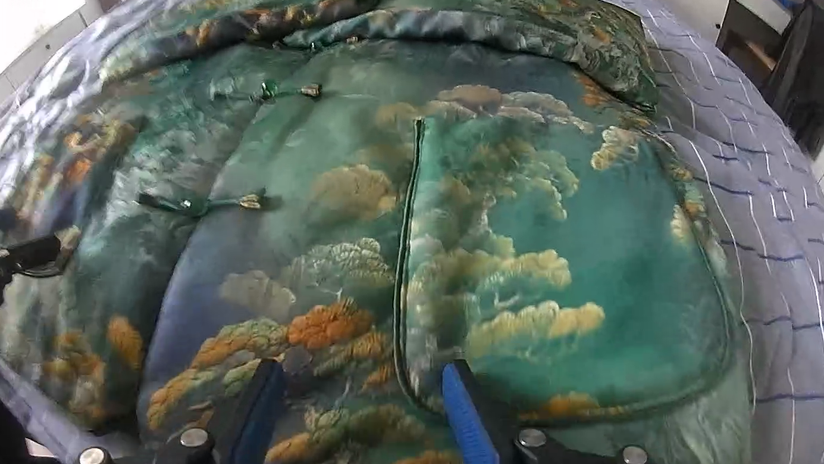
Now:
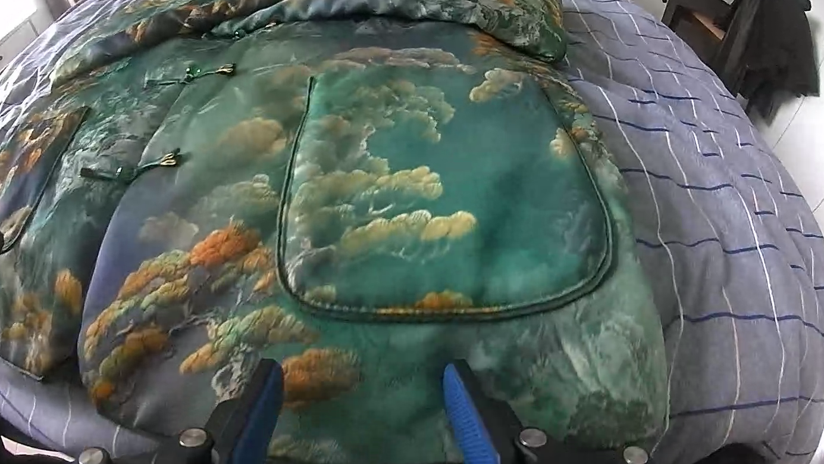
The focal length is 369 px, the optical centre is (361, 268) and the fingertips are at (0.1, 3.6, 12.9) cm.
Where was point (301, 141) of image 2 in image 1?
[414, 205]
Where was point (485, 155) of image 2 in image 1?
[610, 236]
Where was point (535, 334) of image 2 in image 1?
[661, 435]
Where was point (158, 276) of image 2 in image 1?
[245, 349]
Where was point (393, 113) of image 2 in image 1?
[514, 180]
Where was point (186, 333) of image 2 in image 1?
[280, 420]
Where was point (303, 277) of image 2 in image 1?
[429, 382]
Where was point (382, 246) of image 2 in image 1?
[509, 346]
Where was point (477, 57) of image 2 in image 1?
[588, 108]
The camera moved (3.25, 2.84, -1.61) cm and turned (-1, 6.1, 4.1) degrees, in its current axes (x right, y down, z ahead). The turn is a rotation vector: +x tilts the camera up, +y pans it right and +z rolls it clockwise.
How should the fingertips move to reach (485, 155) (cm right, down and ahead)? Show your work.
Match in image 1: (610, 236)
Lens distortion: too large to triangulate
Estimated depth ≈ 14.4 cm
Right of the camera ≈ 5.2 cm
Down from the camera ≈ -4.7 cm
Offset = (right, down, depth) − fingertips = (5.2, -4.7, 14.4) − (0.1, 3.6, 12.9) = (5.1, -8.3, 1.5) cm
Between the fingers? no
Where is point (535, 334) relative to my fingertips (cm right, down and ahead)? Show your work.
Match in image 1: (661, 435)
Lens distortion: too large to triangulate
Estimated depth ≈ 11.3 cm
Right of the camera ≈ 5.9 cm
Down from the camera ≈ 2.2 cm
Offset = (right, down, depth) − fingertips = (5.9, 2.2, 11.3) − (0.1, 3.6, 12.9) = (5.8, -1.4, -1.6) cm
Between the fingers? no
